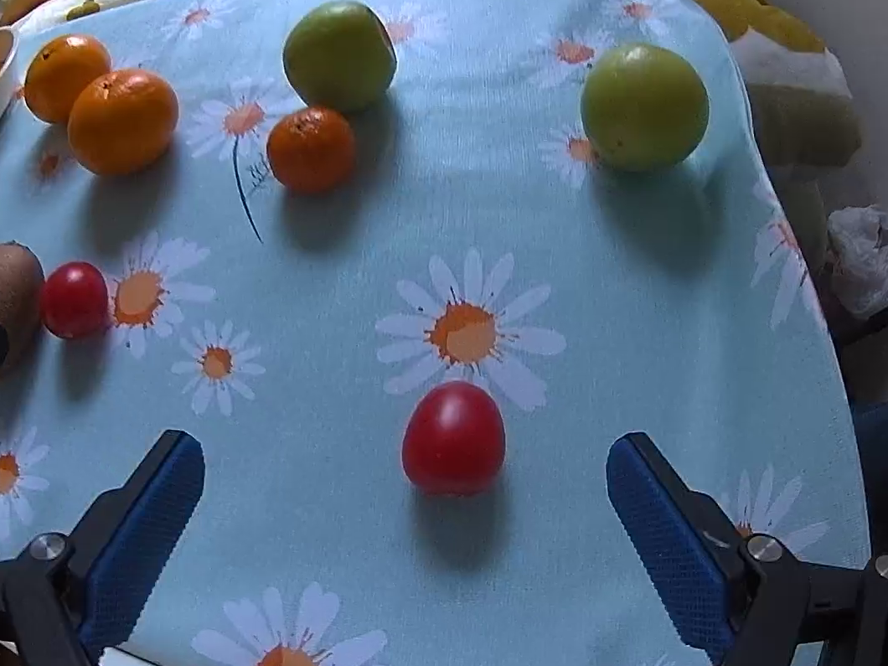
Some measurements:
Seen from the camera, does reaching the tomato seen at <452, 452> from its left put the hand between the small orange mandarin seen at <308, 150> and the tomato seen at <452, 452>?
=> Yes
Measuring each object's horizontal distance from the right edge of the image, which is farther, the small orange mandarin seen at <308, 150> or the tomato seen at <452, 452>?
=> The small orange mandarin
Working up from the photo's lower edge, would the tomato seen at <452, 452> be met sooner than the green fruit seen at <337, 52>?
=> Yes
